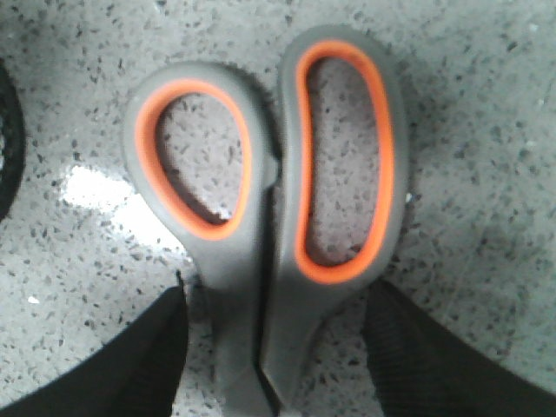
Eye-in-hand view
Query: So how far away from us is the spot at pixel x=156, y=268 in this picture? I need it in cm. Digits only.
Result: 13
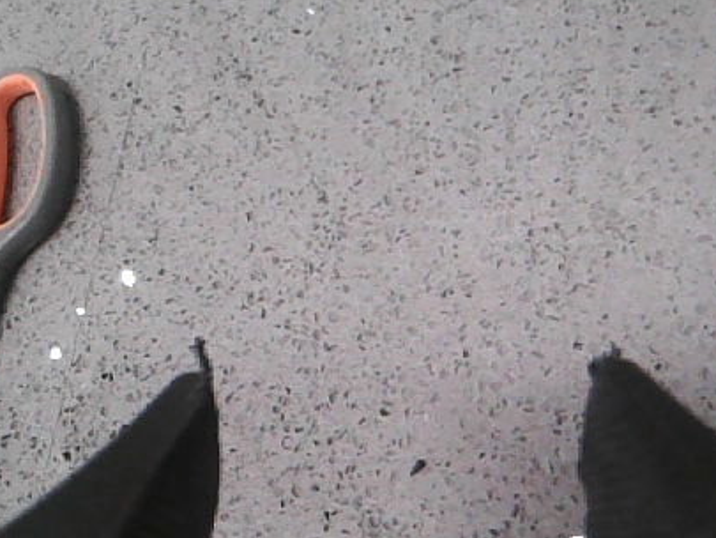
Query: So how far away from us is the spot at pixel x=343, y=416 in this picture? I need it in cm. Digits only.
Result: 25
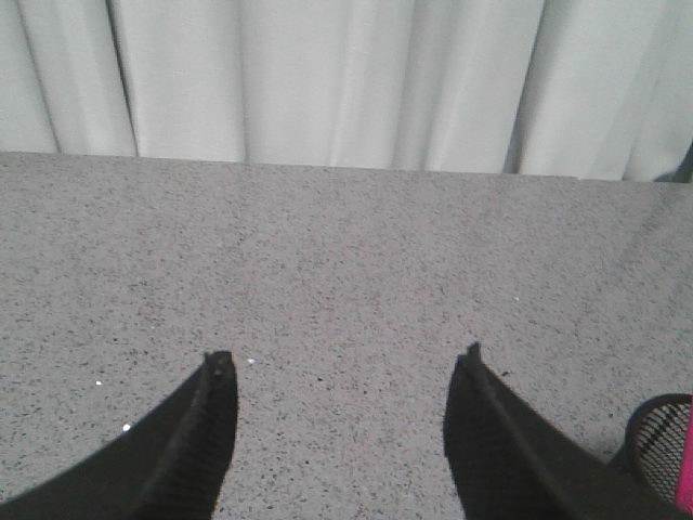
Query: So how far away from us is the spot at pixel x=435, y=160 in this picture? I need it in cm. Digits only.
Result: 60
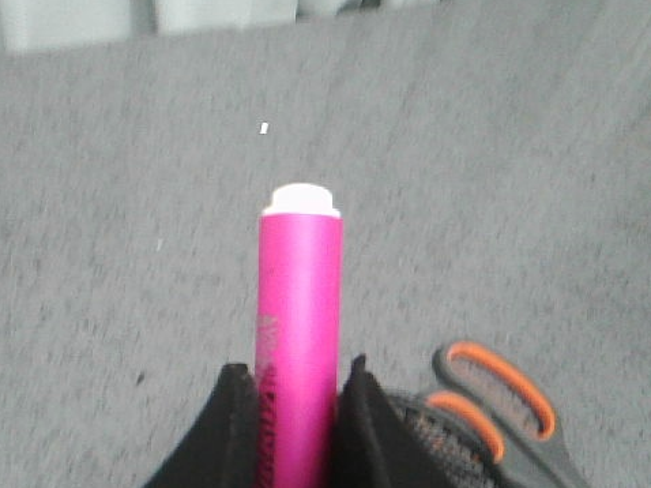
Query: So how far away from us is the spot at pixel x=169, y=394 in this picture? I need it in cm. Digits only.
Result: 32
